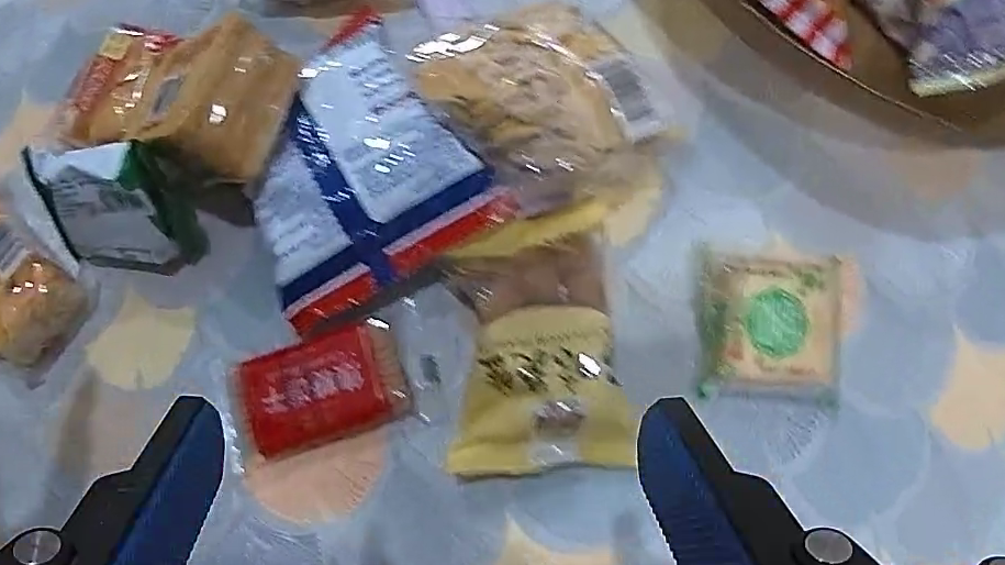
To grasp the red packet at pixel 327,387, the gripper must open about 0.037m.
